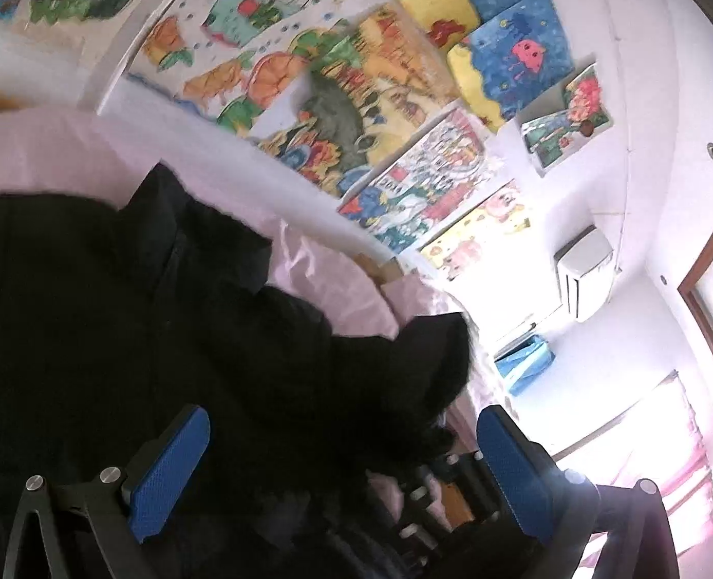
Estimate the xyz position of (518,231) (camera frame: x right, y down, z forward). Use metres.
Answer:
(0.540, -0.200, 0.942)

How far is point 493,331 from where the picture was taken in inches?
63.51

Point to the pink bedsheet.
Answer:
[32, 143]

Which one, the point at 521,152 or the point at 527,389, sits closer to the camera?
the point at 521,152

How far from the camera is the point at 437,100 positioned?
0.521m

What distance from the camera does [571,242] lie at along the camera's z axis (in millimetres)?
1102

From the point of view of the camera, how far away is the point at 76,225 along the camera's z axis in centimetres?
22.1

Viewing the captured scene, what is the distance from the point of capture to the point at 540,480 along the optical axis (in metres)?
0.060

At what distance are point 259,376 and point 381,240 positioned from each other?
54.1cm

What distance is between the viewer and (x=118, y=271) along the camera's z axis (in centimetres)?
26.0

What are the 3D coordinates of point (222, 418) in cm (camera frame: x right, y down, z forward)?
(-13.7, 13.1, 28.3)

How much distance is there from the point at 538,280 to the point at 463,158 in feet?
2.921

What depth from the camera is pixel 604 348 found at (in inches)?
67.48

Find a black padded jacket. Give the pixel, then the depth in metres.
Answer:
[83, 303], 0.205 metres

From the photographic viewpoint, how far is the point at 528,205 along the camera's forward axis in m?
0.845

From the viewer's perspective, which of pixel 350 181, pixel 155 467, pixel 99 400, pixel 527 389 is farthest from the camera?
pixel 527 389

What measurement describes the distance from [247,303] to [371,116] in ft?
1.314

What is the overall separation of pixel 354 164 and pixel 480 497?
0.590m

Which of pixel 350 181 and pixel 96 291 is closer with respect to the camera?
pixel 96 291
